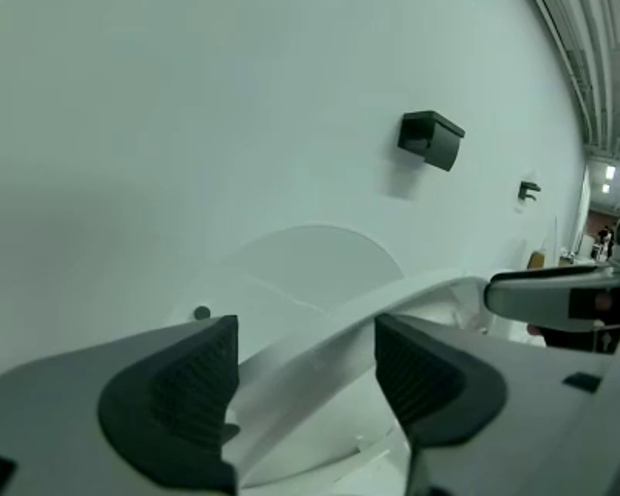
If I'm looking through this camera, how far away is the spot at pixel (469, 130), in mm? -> 713 mm, roughly.
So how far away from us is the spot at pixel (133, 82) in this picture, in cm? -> Maybe 29.5 cm.
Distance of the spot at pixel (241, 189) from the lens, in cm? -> Roughly 46.4 cm from the viewpoint.
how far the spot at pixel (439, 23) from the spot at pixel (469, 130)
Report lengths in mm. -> It's about 408 mm.
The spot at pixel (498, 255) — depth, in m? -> Approximately 1.200 m.
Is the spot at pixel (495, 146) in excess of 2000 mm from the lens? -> No.
